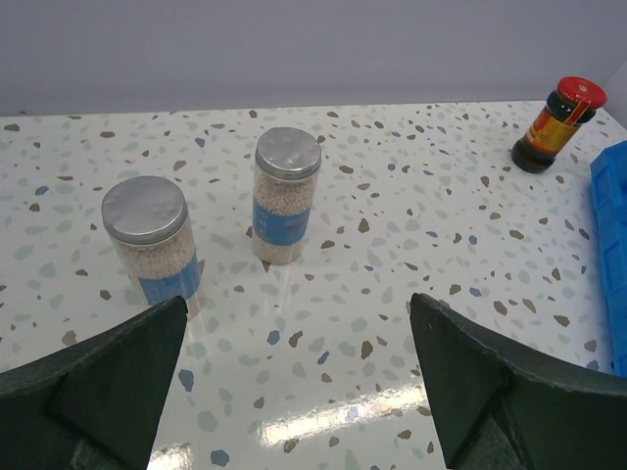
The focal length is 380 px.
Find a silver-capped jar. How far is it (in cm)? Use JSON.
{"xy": [288, 156], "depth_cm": 32.7}
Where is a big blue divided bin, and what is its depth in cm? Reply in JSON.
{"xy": [608, 168], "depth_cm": 56.1}
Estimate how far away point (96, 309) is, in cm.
37.2
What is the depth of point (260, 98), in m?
0.63
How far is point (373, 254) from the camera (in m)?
0.47
